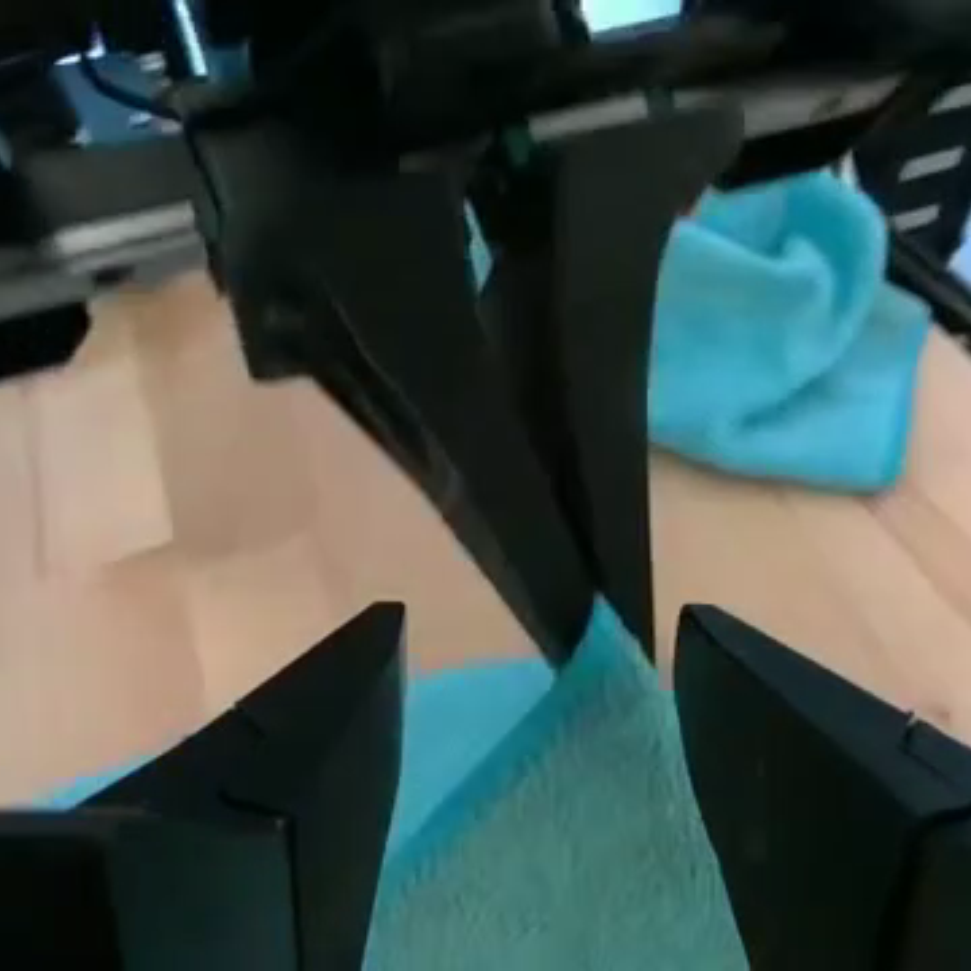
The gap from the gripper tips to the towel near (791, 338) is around 0.262 meters.
